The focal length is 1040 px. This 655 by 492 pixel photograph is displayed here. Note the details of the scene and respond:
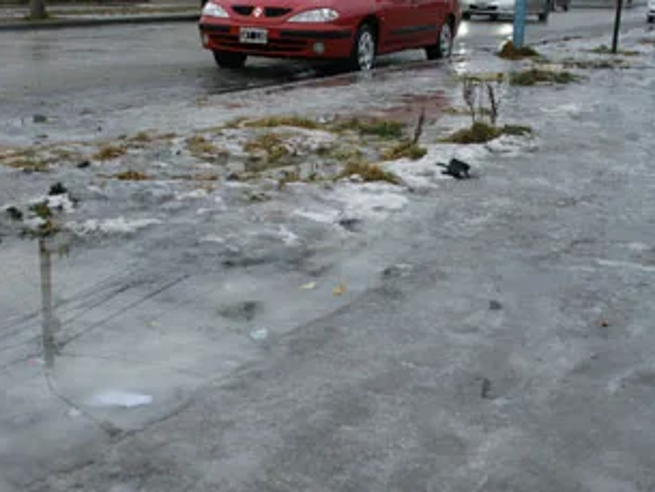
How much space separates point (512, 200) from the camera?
20.0ft

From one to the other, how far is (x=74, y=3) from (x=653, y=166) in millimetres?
33880

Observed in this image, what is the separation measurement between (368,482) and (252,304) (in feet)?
4.97

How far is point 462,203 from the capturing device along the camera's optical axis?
598 cm

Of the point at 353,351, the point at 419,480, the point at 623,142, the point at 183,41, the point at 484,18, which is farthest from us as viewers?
the point at 484,18

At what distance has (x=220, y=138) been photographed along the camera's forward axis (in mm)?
7730

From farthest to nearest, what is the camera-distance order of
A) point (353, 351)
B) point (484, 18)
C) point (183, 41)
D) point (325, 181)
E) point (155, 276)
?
point (484, 18)
point (183, 41)
point (325, 181)
point (155, 276)
point (353, 351)

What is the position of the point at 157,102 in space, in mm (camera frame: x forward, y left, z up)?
(10327, 1688, 1427)

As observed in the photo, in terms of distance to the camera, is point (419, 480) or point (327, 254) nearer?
point (419, 480)

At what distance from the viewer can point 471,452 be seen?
116 inches

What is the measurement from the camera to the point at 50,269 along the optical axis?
450 centimetres

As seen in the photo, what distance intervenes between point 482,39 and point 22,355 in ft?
63.3

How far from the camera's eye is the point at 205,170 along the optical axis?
6.61 metres

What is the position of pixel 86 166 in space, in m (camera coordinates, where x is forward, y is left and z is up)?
(6.56, 1.53, 0.50)

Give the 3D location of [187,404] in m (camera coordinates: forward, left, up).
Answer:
(3.19, 0.43, -0.49)

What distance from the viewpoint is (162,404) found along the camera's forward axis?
3.18 meters

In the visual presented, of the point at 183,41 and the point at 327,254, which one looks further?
the point at 183,41

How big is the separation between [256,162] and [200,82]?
5537 millimetres

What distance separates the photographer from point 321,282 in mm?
4459

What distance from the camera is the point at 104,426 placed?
3027mm

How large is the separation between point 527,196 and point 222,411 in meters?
3.52

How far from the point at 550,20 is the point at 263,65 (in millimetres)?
24368
